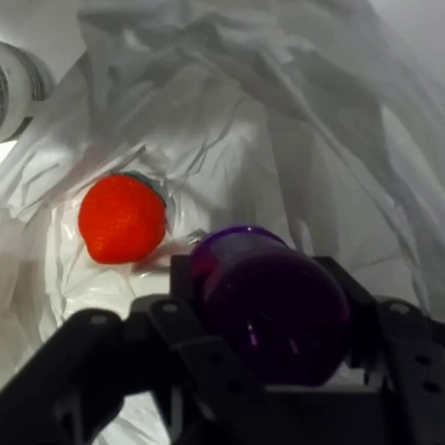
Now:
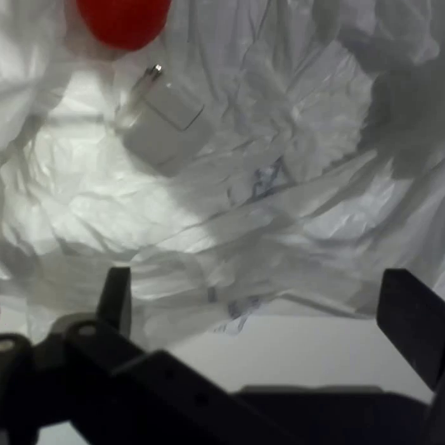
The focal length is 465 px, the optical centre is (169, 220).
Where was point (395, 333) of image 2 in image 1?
on the gripper
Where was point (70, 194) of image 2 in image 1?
hidden
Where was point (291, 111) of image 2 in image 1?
hidden
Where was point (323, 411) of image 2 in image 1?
on the gripper
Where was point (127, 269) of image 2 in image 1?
on the gripper
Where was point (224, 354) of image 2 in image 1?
out of view
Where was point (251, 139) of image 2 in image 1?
hidden
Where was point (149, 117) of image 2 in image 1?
hidden
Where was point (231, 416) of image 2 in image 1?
on the gripper
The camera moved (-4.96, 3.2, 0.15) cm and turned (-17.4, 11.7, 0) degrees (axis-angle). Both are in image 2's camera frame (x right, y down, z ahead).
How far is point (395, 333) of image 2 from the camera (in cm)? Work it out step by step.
Same point in image 1: it moves with the camera, so can't triangulate
Depth by eye ~ 14.9 cm
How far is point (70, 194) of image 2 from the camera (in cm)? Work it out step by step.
Same point in image 1: hidden, so can't triangulate
Depth by eye ~ 27.5 cm
